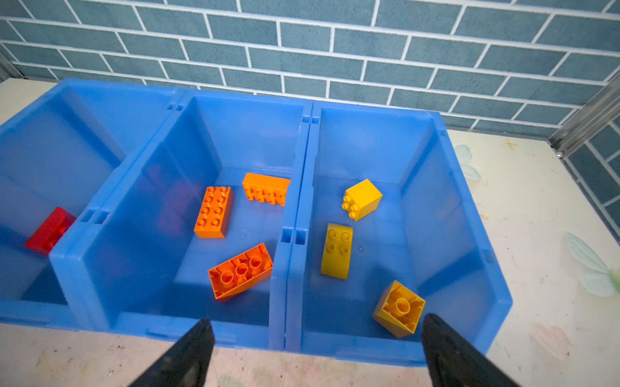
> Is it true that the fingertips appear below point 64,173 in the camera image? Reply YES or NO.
YES
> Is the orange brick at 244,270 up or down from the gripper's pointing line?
down
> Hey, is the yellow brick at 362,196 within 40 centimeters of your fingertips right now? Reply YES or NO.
YES
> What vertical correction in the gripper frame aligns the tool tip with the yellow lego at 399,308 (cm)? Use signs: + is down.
9.6
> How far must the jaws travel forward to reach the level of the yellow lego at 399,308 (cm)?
8.5
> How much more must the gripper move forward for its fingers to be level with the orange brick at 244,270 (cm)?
12.5
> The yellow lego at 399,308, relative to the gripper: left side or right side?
right
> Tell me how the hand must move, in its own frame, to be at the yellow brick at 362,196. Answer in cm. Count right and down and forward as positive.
6.5, 3.8, 19.7
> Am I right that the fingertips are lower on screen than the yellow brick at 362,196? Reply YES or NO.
YES
